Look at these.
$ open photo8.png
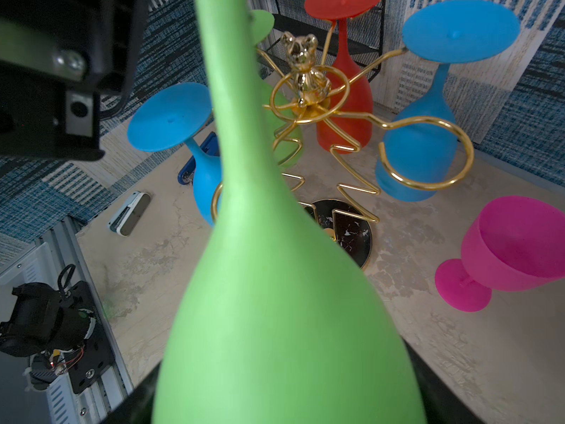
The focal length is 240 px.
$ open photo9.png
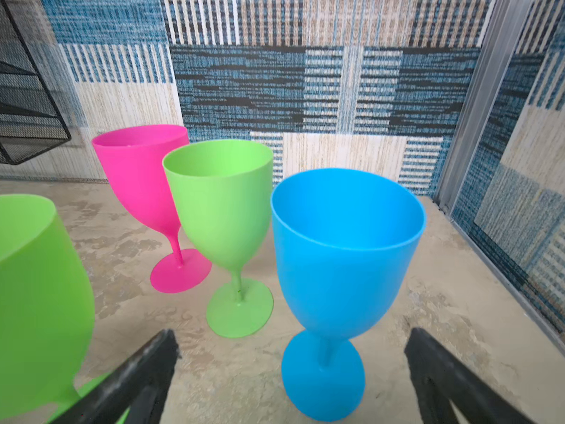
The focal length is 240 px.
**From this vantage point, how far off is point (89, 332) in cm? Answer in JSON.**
{"estimate_cm": 14.3}

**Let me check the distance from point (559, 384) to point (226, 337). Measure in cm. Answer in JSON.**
{"estimate_cm": 30.5}

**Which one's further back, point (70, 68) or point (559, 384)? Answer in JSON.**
{"estimate": "point (70, 68)"}

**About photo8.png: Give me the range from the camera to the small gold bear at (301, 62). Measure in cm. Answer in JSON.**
{"estimate_cm": 17.0}

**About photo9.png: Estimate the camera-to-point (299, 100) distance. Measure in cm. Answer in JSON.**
{"estimate_cm": 46.7}

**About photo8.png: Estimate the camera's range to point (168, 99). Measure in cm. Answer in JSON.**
{"estimate_cm": 21.6}

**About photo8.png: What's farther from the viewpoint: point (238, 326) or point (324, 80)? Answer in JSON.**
{"estimate": "point (324, 80)"}

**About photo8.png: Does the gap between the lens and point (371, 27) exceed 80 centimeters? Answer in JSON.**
{"estimate": false}

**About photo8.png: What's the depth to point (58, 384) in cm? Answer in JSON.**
{"estimate_cm": 44.1}

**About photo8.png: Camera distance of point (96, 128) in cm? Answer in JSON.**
{"estimate_cm": 10.5}

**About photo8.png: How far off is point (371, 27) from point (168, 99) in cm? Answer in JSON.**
{"estimate_cm": 43.9}

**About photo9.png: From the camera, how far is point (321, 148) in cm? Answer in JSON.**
{"estimate_cm": 50.4}

